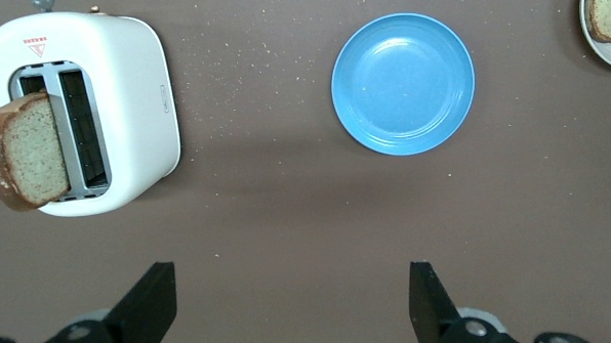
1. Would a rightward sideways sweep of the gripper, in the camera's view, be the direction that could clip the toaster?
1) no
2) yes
1) no
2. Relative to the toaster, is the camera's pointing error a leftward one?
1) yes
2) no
2) no
